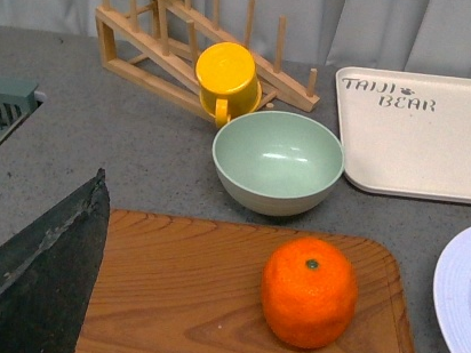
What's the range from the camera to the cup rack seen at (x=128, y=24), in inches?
I'd say 25.2 in.
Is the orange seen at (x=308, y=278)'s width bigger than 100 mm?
no
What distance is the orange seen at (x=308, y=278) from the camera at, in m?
Maybe 0.323 m.
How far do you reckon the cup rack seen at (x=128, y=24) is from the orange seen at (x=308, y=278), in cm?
~45.1 cm
